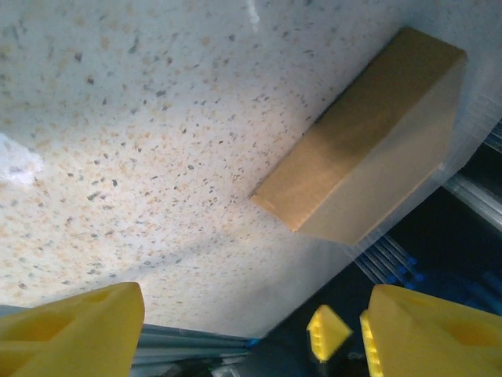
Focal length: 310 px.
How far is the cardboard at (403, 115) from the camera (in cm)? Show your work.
Physical span ~ 13.9 cm
Endpoints: (297, 231), (462, 51)
Span in pixels = sqrt((462 - 297)**2 + (231 - 51)**2) = 244 px
Distance = focal length * physical span / span in pixels = 310 * 13.9 / 244 = 17.7 cm
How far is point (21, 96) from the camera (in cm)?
8.9
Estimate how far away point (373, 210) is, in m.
0.274
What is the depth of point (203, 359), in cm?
49.0
